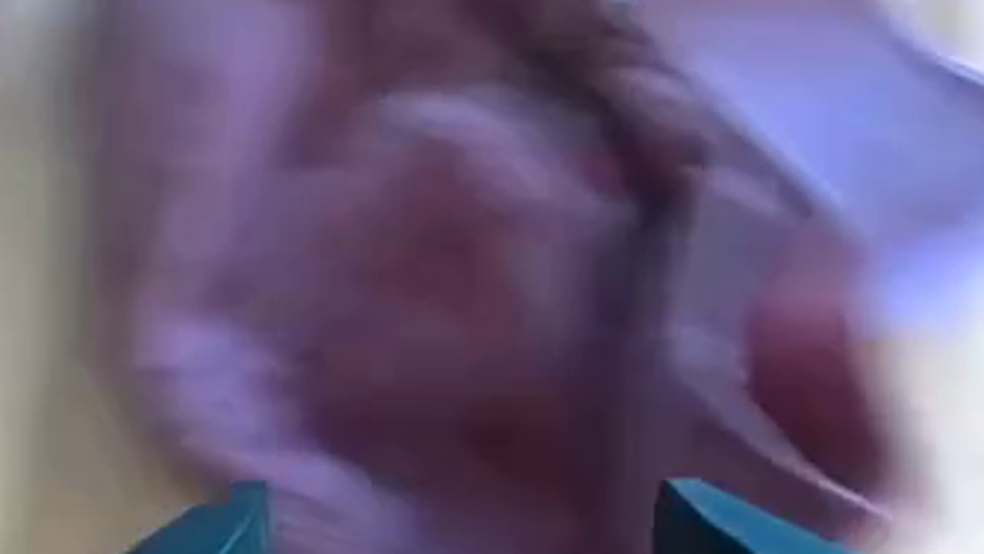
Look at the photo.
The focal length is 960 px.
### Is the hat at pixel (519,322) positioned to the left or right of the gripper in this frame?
right

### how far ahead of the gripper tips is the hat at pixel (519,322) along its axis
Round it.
approx. 3 inches

